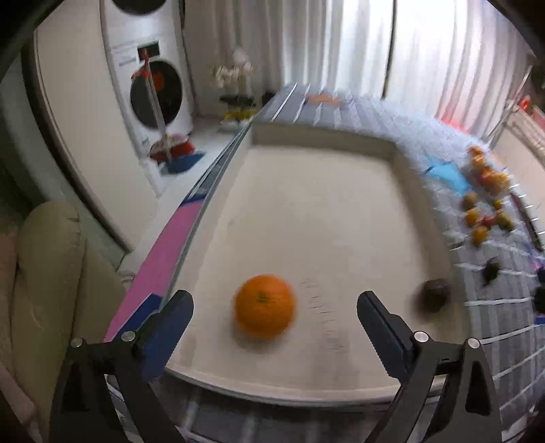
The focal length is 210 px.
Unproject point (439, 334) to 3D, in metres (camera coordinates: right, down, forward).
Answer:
(0.132, 0.081, 0.115)

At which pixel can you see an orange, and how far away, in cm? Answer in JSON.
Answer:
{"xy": [264, 305], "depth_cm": 10.6}

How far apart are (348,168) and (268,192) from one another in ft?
0.35

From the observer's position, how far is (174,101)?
1.12 meters

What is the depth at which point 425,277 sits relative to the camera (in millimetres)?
147

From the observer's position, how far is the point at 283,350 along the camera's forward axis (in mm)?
120

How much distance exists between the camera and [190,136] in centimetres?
145.3

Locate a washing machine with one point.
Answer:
[154, 85]

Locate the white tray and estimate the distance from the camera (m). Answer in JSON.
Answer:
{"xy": [324, 146], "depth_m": 0.258}

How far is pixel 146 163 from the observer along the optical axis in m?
0.91

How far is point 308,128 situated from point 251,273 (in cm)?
19.8

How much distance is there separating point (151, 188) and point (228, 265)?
94.5 cm

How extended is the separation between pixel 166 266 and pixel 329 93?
0.57m

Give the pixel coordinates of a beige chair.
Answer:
(44, 272)

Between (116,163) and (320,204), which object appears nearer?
(320,204)

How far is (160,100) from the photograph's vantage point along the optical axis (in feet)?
3.30

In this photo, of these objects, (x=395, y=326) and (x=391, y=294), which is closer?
(x=395, y=326)

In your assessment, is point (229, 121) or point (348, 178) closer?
point (348, 178)

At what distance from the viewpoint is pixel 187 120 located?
1.36 m

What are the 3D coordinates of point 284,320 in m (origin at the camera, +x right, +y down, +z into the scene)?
(0.005, 0.047, 0.108)

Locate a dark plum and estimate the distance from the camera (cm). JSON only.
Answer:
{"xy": [433, 294], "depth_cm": 12.3}

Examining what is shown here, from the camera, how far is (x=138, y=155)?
104.3cm
